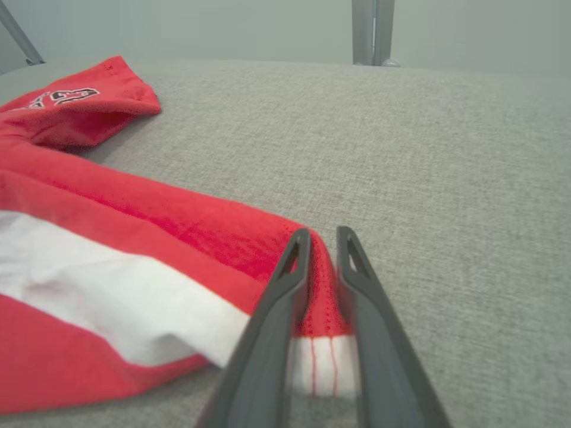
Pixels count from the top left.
> Is the spot at pixel (x=383, y=88) nearer the camera than the spot at pixel (x=257, y=267), or is it the reverse?
The spot at pixel (x=257, y=267)
> Which is closer to where the photo was taken from, the spot at pixel (x=191, y=376) or the spot at pixel (x=90, y=249)?
The spot at pixel (x=191, y=376)
> Guess how far the spot at pixel (x=562, y=288) is from the lens.
Approx. 101 mm
> dist the spot at pixel (x=562, y=288) to the spot at pixel (x=191, y=376)?
Approx. 143 mm
> Distance, the spot at pixel (x=257, y=267) to the spot at pixel (x=339, y=80)?
Approx. 174 mm
> what depth is the spot at pixel (x=507, y=87) at
Approx. 191 mm
